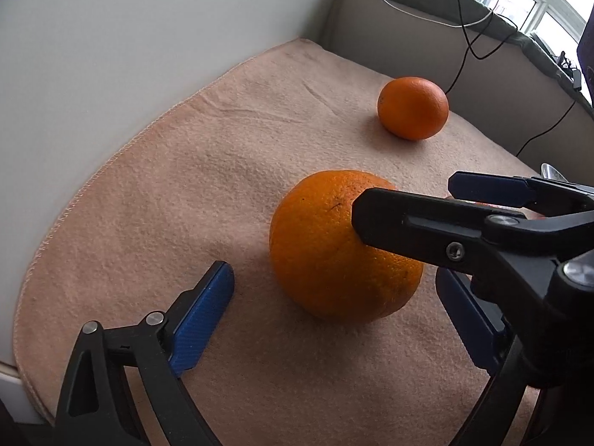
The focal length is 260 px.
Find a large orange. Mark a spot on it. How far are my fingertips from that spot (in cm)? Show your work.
Where the fingertips would meet: pixel (334, 258), depth ~ 13.1 cm
Large orange: pixel (339, 278), depth ~ 8.6 cm
Ahead = object depth - fingertip depth = 8.6 - 13.1 = -4.5 cm
Right of the fingertips ~ 0.2 cm
Down from the fingertips ~ -0.5 cm
Straight-line distance = sqrt(ahead**2 + right**2 + down**2) = sqrt((-4.5)**2 + 0.2**2 + (-0.5)**2) = 4.5 cm
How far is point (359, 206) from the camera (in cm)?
8.4
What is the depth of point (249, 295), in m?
0.11
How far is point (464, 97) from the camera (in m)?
0.45
